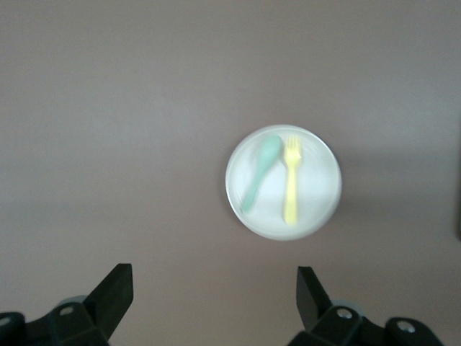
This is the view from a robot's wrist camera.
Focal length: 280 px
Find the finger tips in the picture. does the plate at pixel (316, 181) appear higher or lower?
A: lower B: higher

B: higher

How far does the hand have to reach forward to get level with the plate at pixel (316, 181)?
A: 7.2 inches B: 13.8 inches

B: 13.8 inches

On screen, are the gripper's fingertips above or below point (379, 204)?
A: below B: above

A: below

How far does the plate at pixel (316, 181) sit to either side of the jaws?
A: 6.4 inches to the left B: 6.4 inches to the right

B: 6.4 inches to the right

